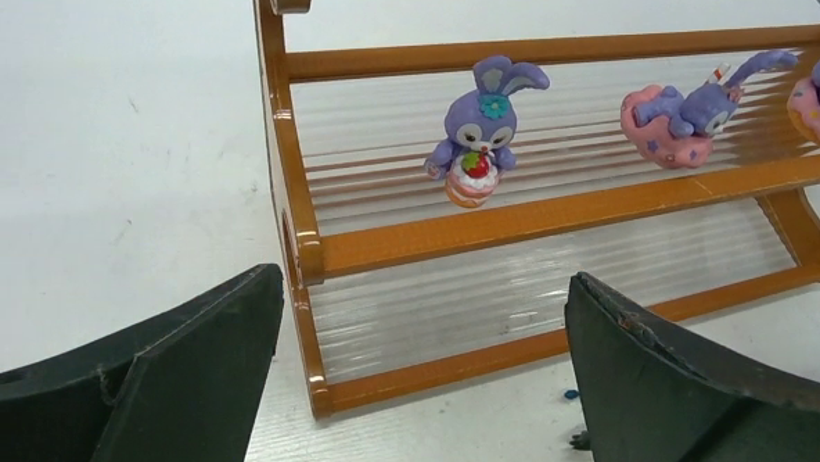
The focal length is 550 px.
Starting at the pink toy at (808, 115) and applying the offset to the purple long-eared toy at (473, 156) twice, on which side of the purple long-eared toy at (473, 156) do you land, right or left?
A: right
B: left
B

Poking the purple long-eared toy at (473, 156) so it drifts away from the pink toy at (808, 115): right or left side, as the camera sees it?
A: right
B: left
A

